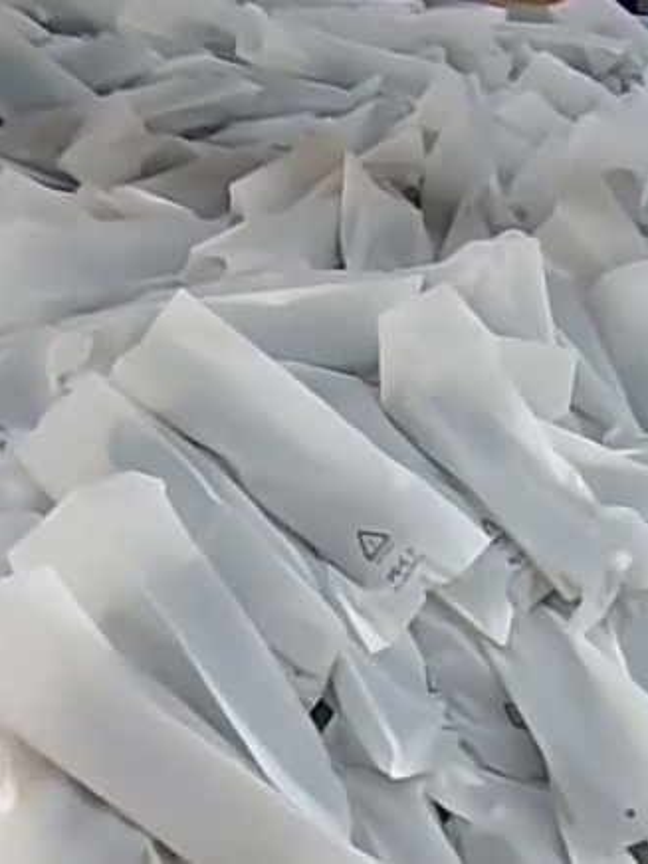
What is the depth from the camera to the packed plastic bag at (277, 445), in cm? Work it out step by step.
Edges: (160, 312), (444, 581)
True size across the view ≈ 14.8 cm
Size in the image = √((444 − 160)² + (581 − 312)²) = 391 px
Focal length ≈ 1200 px
Depth = focal length × true size / size in the image = 1200 × 14.8 / 391 = 45.4 cm
